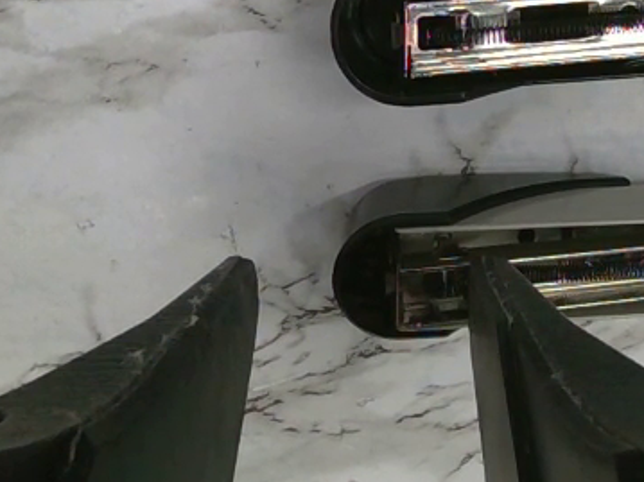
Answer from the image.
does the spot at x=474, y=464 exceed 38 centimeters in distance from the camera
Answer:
no
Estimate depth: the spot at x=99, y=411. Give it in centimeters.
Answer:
about 7.9 centimeters
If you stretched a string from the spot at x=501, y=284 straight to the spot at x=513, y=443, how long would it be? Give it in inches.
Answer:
about 1.2 inches
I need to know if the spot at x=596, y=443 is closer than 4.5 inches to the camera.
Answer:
yes
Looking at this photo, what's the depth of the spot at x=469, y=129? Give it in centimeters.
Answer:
about 16.6 centimeters
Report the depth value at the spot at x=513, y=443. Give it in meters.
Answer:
about 0.101 meters
